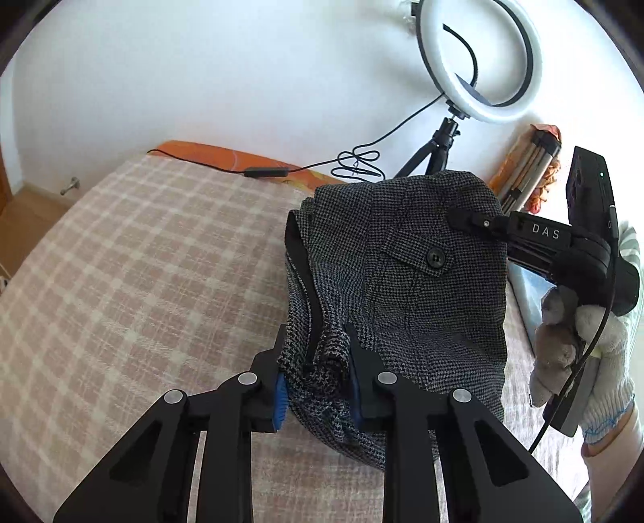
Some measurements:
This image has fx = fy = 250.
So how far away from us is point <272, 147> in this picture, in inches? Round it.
16
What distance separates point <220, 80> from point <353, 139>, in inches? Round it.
10
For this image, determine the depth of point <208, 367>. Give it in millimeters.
168
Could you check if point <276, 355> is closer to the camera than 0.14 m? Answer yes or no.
yes
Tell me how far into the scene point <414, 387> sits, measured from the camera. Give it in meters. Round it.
0.07
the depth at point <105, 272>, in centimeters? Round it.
18
